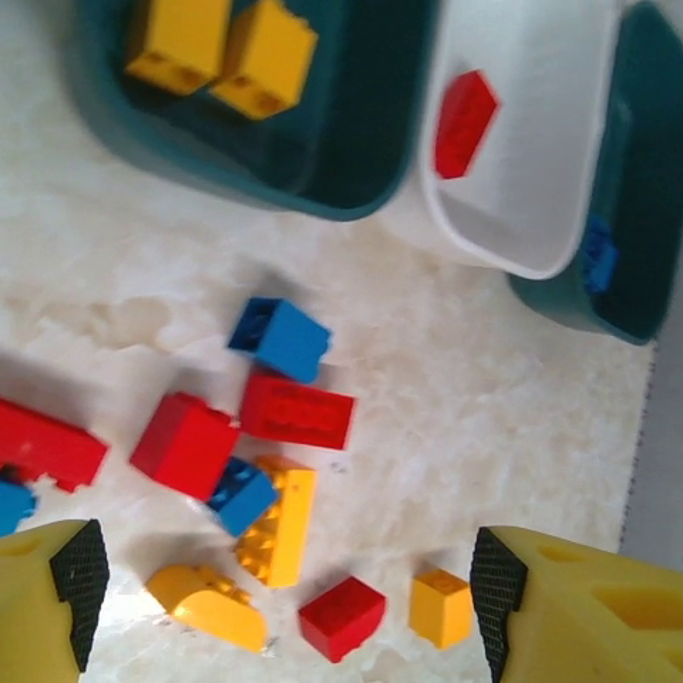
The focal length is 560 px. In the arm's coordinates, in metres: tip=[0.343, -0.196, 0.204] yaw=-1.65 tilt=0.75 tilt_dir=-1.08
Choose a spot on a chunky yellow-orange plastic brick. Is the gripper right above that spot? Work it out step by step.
Chunky yellow-orange plastic brick: pixel (271, 547)
Where the gripper would land: (22, 397)
Error right in the image ≈ 0.112 m
Error up in the image ≈ -0.085 m
Image right, in the arm's axes = (cos(yaw), sin(yaw)) = (cos(-1.65), sin(-1.65)) = (-0.079, -0.997)
Image up, in the arm's axes = (-sin(yaw), cos(yaw)) = (0.997, -0.079)
Move = error right × image right + error up × image up = 0.112 × (-0.079, -0.997) + (-0.085) × (0.997, -0.079) = (-0.094, -0.105) m
Target = tip + move = (0.343, -0.196) + (-0.094, -0.105) = (0.249, -0.301) m
Length of the move = √((-0.094)² + (-0.105)²) = 0.141 m
Lined up (within 0.02 m)? 0.141 ≥ 0.02, so no
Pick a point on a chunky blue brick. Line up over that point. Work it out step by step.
Chunky blue brick: pixel (283, 337)
Where the gripper would land: (22, 397)
Error right in the image ≈ 0.115 m
Error up in the image ≈ 0.024 m
Image right, in the arm's axes = (cos(yaw), sin(yaw)) = (cos(-1.65), sin(-1.65)) = (-0.079, -0.997)
Image up, in the arm's axes = (-sin(yaw), cos(yaw)) = (0.997, -0.079)
Move = error right × image right + error up × image up = 0.115 × (-0.079, -0.997) + 0.024 × (0.997, -0.079) = (0.015, -0.117) m
Target = tip + move = (0.343, -0.196) + (0.015, -0.117) = (0.358, -0.313) m
Length of the move = √(0.015² + (-0.117)²) = 0.118 m
Lined up to begin with (within 0.02 m)? 0.118 ≥ 0.02, so no
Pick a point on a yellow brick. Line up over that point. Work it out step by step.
Yellow brick: pixel (175, 41)
Where the gripper would land: (22, 397)
Error right in the image ≈ 0.054 m
Error up in the image ≈ 0.151 m
Image right, in the arm's axes = (cos(yaw), sin(yaw)) = (cos(-1.65), sin(-1.65)) = (-0.079, -0.997)
Image up, in the arm's axes = (-sin(yaw), cos(yaw)) = (0.997, -0.079)
Move = error right × image right + error up × image up = 0.054 × (-0.079, -0.997) + 0.151 × (0.997, -0.079) = (0.146, -0.066) m
Target = tip + move = (0.343, -0.196) + (0.146, -0.066) = (0.489, -0.262) m
Length of the move = √(0.146² + (-0.066)²) = 0.160 m
Lined up to begin with (within 0.02 m)? 0.160 ≥ 0.02, so no
